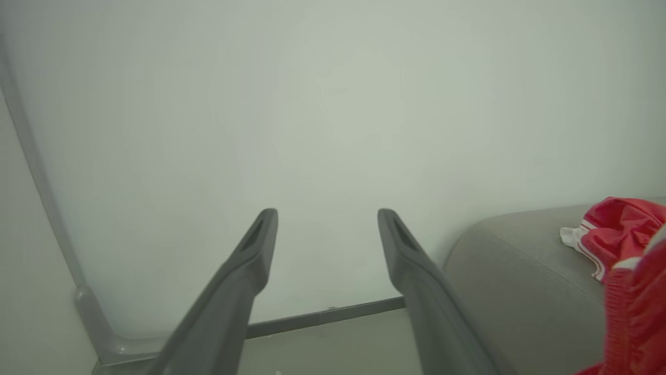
Looking at this photo, is the surface at (x=304, y=149) or the surface at (x=417, y=171) farther from where the picture was taken? Answer: The surface at (x=417, y=171)
Is the surface at (x=270, y=131) more distant from the camera than 1 m? Return a boolean. Answer: False
Tell me the distance from the camera to the surface at (x=483, y=107). In meters, please. Roughly is fine. Answer: 0.58 m
What depth does the camera see the surface at (x=106, y=222) at (meters)? Roughly is fine. Answer: 0.47 m
